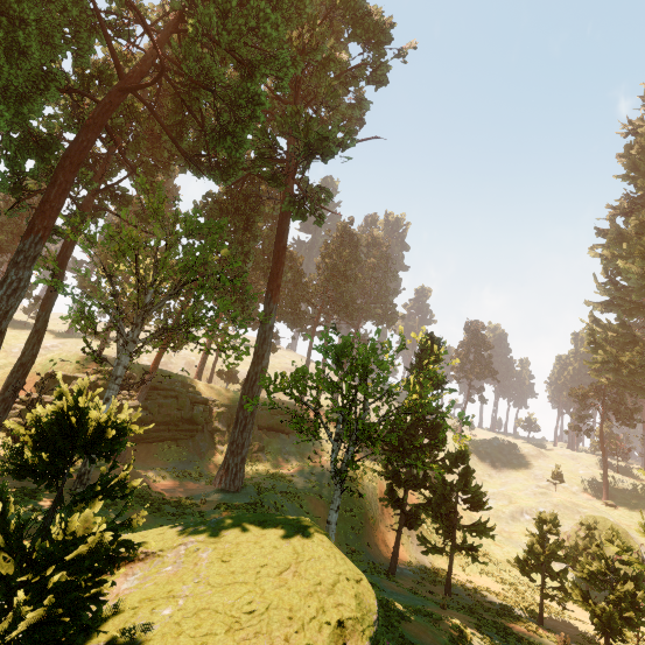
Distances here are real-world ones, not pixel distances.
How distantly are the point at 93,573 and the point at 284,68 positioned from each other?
23.8m

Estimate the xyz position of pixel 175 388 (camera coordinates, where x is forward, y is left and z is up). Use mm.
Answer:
(33604, 13466, -6093)

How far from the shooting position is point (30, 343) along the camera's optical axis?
72.2ft

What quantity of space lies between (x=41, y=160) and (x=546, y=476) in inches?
2828

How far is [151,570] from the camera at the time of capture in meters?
6.44

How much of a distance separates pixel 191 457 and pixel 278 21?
1322 inches

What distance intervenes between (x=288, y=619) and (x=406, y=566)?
26.5 metres

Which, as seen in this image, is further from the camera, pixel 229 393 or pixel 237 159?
pixel 229 393

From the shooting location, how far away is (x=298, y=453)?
126 ft

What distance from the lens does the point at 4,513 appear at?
4562 millimetres

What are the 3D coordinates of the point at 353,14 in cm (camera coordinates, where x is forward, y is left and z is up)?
(2592, -211, 2114)

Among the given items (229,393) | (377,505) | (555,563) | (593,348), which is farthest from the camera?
(593,348)

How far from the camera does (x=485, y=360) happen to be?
71.1 meters

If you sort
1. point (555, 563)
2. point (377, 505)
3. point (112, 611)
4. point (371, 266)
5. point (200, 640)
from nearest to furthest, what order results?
1. point (200, 640)
2. point (112, 611)
3. point (377, 505)
4. point (555, 563)
5. point (371, 266)

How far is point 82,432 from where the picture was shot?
486 cm

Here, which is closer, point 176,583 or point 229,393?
point 176,583

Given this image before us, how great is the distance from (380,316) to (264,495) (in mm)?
47226

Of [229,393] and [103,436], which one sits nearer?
[103,436]

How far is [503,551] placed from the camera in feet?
111

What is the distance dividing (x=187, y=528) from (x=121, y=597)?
1940mm

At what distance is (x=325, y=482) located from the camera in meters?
29.3

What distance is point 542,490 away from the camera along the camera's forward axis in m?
47.7

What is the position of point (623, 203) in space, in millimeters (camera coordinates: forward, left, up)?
(57987, -45325, 17918)
